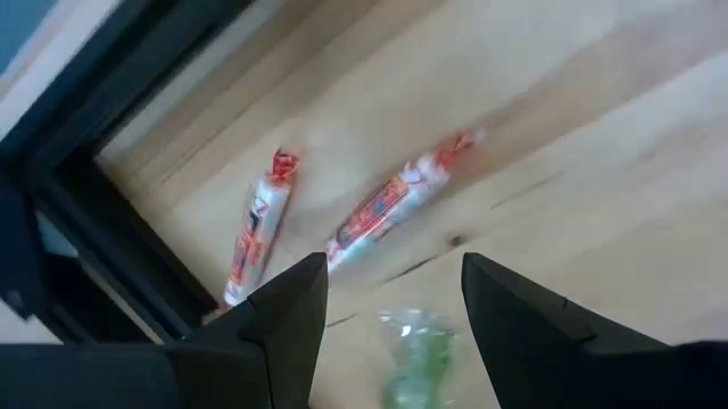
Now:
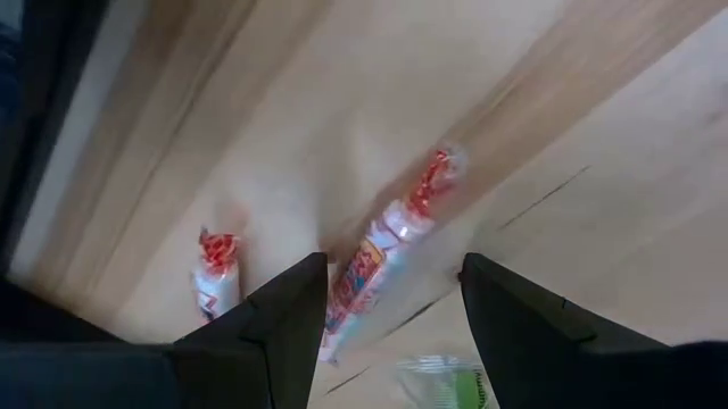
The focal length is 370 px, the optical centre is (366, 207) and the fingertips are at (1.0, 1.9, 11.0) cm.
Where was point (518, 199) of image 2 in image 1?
[513, 182]
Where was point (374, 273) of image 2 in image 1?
[394, 203]
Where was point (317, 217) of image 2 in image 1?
[364, 159]
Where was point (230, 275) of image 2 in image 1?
[285, 190]
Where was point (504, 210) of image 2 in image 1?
[500, 191]
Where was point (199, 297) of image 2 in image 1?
[254, 202]
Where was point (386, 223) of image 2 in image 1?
[417, 165]
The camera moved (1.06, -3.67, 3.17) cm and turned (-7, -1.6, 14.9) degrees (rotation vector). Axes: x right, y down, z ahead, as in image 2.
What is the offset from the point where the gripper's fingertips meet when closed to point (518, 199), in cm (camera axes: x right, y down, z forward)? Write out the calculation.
Same point in image 1: (513, 182)
Lens distortion: small
Corrected for the turn = (513, 182) rotated by (7, 1.6, -14.9) degrees = (511, 96)
Disparity in y = 96 - 199 = -103 px
Pixels from centre = 96 - 207 = -111 px
Depth = (focal length * move down - pixels from centre * move ahead) / disparity = (370 * (-3.67) - (-111) * 3.17) / (-103) = (-1357.9 - (-351.87)) / (-103) = -1006.03 / (-103) = 9.8 cm
Right of the camera = (x - centre x) * depth / focal length = (518 - 366) * 9.8 / 370 = 4.0 cm
Down from the camera = (y - centre y) * depth / focal length = (199 - 207) * 9.8 / 370 = -0.2 cm
Offset = (right, down, depth) - fingertips = (4.0, -0.2, 9.8) - (1.0, 1.9, 11.0) = (3.0, -2.1, -1.2) cm
Is that point where the fingertips would close? no
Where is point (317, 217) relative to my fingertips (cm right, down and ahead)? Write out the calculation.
Same point in image 1: (364, 159)
Lens distortion: small
Corrected for the turn = (364, 159) rotated by (7, 1.6, -14.9) degrees = (356, 113)
Disparity in y = 113 - 217 = -104 px
Pixels from centre = 113 - 207 = -94 px
Depth = (focal length * move down - pixels from centre * move ahead) / disparity = (370 * (-3.67) - (-94) * 3.17) / (-104) = (-1357.9 - (-297.98)) / (-104) = -1059.92 / (-104) = 10.2 cm
Right of the camera = (x - centre x) * depth / focal length = (317 - 366) * 10.2 / 370 = -1.4 cm
Down from the camera = (y - centre y) * depth / focal length = (217 - 207) * 10.2 / 370 = 0.3 cm
Offset = (right, down, depth) - fingertips = (-1.4, 0.3, 10.2) - (1.0, 1.9, 11.0) = (-2.4, -1.6, -0.8) cm
Is that point where the fingertips would close? no
